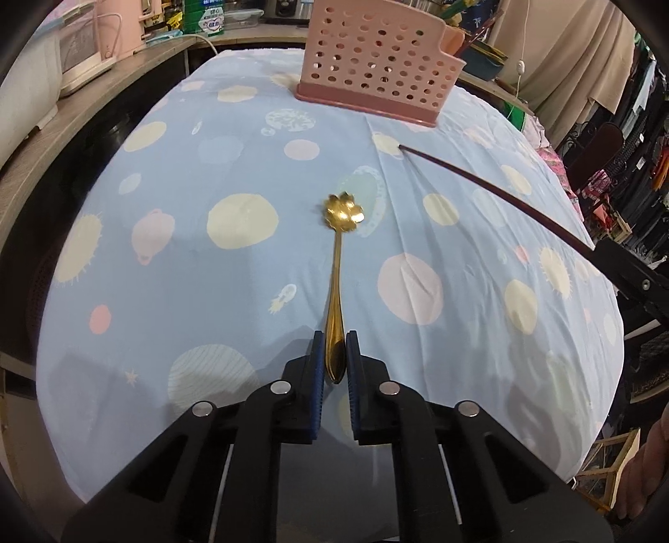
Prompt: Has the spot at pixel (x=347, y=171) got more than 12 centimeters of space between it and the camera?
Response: yep

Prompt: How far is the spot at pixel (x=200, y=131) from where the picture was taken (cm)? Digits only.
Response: 19.6

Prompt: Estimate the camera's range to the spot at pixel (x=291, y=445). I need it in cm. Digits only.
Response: 10.2

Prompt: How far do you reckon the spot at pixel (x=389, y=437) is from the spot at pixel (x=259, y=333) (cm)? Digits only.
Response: 8.4

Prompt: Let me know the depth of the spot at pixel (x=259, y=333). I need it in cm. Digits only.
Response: 12.6

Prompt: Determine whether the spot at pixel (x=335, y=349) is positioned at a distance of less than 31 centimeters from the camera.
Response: yep

